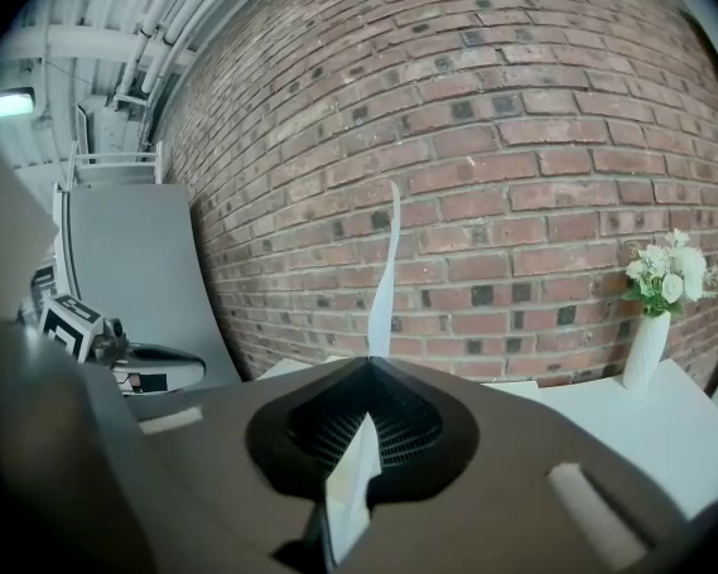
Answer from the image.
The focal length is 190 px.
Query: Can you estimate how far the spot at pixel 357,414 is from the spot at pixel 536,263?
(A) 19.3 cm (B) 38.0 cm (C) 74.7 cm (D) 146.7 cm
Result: B
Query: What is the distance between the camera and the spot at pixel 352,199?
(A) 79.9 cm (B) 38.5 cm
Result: B
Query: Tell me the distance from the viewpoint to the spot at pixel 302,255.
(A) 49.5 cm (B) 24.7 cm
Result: A
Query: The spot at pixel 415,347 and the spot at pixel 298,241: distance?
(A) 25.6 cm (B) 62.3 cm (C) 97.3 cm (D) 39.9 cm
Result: D
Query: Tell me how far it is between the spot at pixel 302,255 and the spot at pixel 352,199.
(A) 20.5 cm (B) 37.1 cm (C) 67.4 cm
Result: A
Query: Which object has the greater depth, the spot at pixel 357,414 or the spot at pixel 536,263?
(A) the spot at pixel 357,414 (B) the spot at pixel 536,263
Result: B
